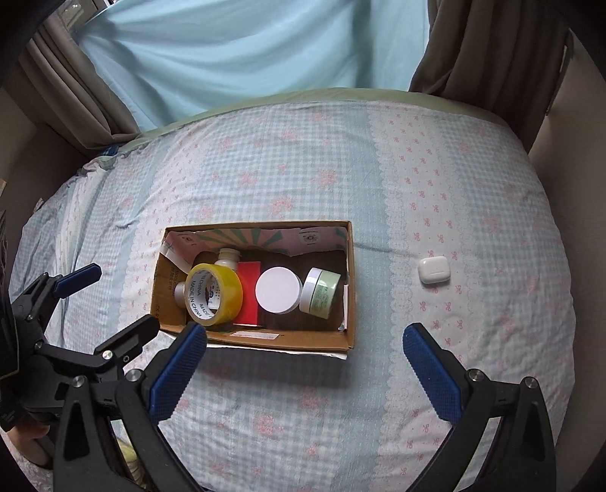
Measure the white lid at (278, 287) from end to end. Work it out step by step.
Real size ≈ 6.9 cm
Edges: (272, 312), (284, 267)
Size in pixels = √((284 - 272)² + (312 - 267)²) = 47 px
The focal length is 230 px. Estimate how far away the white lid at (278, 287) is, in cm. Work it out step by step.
Distance from the camera = focal length × real size / size in pixels = 230 × 6.9 / 47 = 33.8 cm
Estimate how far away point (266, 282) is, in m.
0.34
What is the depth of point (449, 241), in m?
0.36
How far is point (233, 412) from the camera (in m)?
0.33
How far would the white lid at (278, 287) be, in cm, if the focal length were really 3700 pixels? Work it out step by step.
Distance from the camera = focal length × real size / size in pixels = 3700 × 6.9 / 47 = 543.2 cm
